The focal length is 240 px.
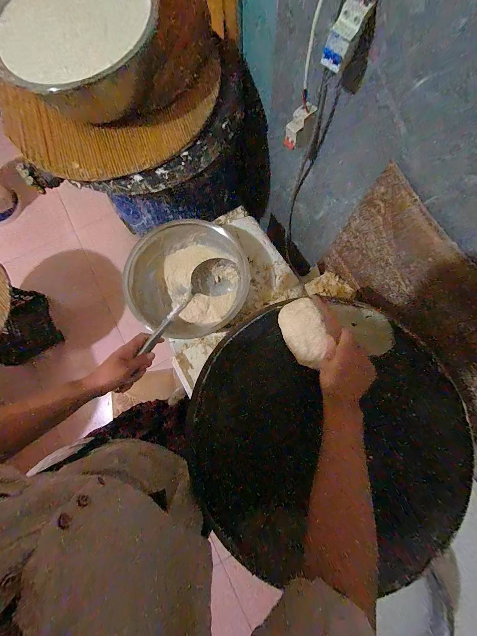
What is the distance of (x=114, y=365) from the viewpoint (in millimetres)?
448

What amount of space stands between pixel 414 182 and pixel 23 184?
1.885 metres

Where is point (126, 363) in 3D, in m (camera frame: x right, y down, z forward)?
(-0.213, 0.087, 0.456)

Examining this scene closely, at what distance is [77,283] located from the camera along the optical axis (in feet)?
5.045

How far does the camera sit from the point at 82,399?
0.425 m

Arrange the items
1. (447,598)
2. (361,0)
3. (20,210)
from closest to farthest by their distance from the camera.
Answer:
1. (361,0)
2. (447,598)
3. (20,210)

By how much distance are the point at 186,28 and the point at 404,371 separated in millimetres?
976

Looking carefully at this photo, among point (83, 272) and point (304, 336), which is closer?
point (304, 336)

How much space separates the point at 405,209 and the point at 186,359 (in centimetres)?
68.9

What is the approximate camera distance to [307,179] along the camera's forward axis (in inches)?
29.26

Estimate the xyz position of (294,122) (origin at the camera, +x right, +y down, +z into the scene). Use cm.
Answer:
(13.3, -46.1, 56.7)

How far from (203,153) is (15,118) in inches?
22.74

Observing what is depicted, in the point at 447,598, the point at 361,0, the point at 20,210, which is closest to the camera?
the point at 361,0

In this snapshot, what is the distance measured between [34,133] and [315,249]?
98.4 centimetres

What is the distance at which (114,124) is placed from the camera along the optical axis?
0.697 meters

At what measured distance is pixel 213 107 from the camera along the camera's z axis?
68.2 centimetres

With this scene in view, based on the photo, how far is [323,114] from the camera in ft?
1.821

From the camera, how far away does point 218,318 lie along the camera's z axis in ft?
2.631

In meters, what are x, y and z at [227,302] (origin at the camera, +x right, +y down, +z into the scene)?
(-0.036, -0.052, 0.804)

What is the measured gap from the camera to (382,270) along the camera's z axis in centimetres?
62.1

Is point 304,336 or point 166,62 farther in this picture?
point 166,62

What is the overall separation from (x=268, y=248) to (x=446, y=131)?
1.784 ft

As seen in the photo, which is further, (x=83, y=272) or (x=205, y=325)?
(x=83, y=272)
